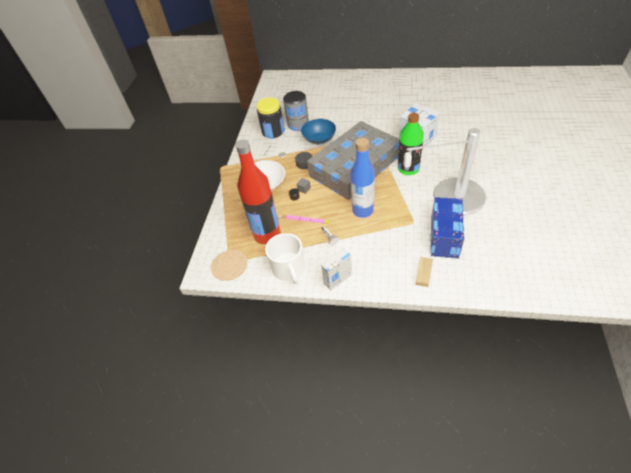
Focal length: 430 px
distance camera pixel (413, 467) Pixel (413, 467) sits about 1.33 m away.
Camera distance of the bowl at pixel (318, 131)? Estimated at 1.41 m.
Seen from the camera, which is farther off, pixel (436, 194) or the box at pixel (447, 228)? That's pixel (436, 194).
